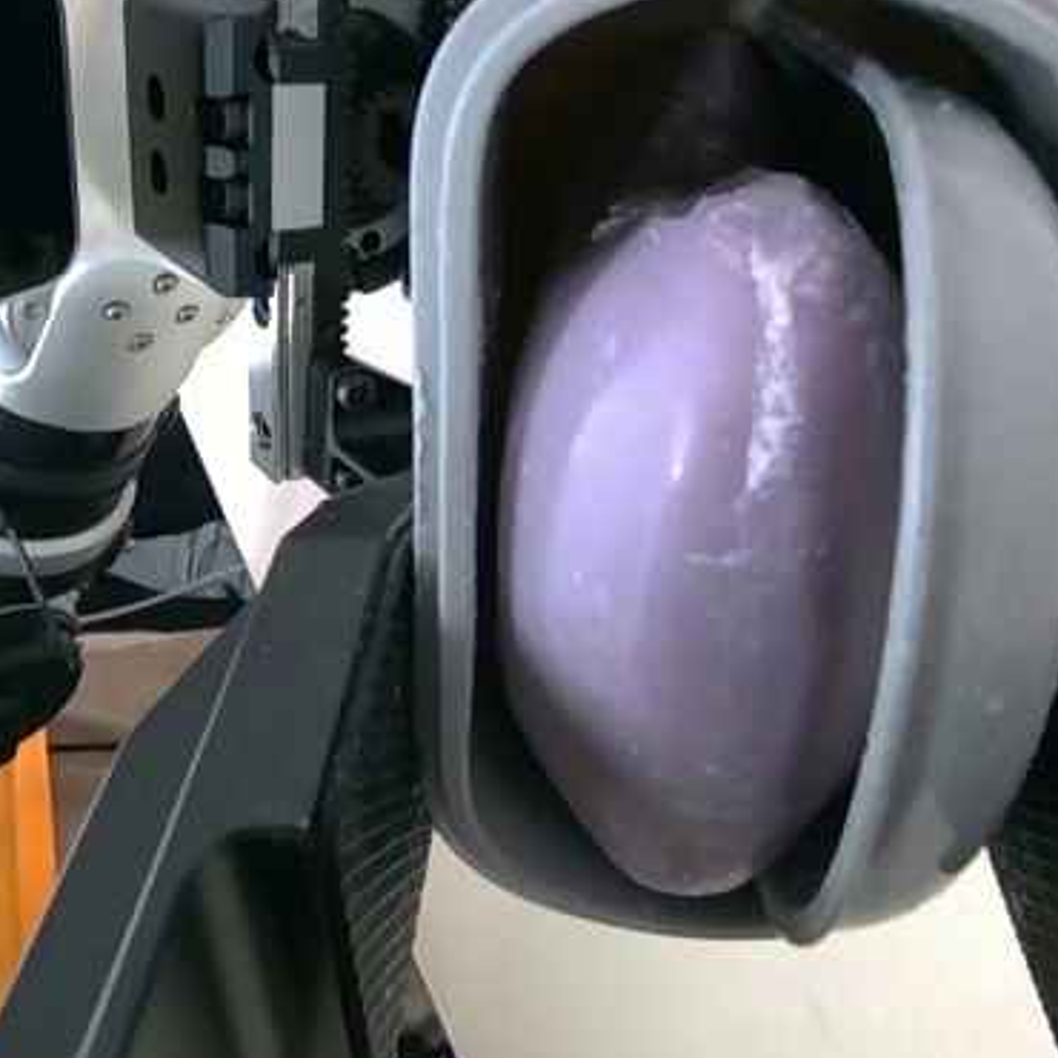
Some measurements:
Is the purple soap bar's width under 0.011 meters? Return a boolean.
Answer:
false
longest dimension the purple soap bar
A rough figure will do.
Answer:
0.04 meters, roughly.
